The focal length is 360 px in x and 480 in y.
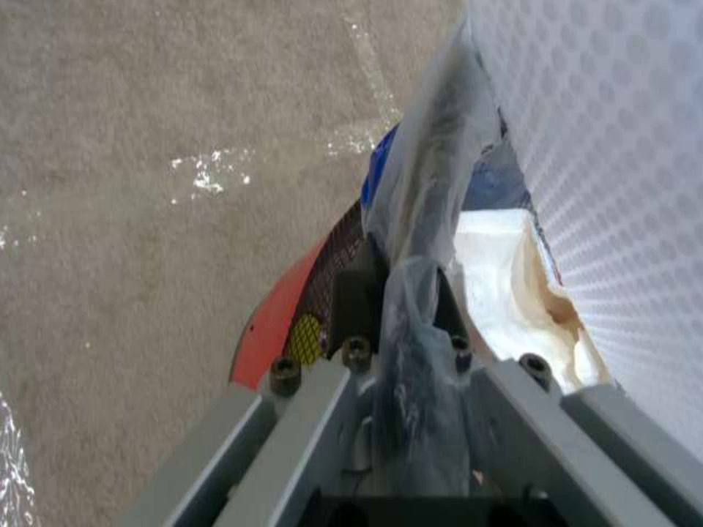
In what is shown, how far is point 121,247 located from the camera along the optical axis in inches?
14.76

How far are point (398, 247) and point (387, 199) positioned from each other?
0.025 metres

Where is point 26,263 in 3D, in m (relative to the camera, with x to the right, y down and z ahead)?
(-0.306, 0.002, 0.335)

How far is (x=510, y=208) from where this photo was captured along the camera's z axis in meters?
0.175

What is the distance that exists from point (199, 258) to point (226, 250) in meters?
0.031

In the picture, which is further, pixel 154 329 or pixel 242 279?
pixel 242 279

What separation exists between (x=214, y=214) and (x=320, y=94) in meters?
0.231

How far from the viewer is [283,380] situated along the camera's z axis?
3.46 inches

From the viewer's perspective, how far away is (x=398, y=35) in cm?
68.8

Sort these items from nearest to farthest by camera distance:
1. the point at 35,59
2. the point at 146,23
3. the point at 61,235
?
the point at 61,235 < the point at 35,59 < the point at 146,23

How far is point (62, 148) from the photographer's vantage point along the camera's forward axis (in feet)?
1.230

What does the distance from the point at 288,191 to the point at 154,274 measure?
18.2 centimetres

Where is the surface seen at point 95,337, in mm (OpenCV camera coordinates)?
(-247, 56, 344)

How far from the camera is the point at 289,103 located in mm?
526

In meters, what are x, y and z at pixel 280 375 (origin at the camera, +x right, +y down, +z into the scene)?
(-0.017, 0.021, 0.089)

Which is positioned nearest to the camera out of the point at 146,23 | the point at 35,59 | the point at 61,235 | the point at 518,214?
the point at 518,214

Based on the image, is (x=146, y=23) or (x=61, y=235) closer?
(x=61, y=235)

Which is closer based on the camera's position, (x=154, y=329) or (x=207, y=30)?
(x=154, y=329)

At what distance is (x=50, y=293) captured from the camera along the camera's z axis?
33.7 cm

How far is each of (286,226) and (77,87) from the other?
25.9cm

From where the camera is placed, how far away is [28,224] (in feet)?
1.129

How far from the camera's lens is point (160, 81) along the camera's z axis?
445mm

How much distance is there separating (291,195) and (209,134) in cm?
11.8
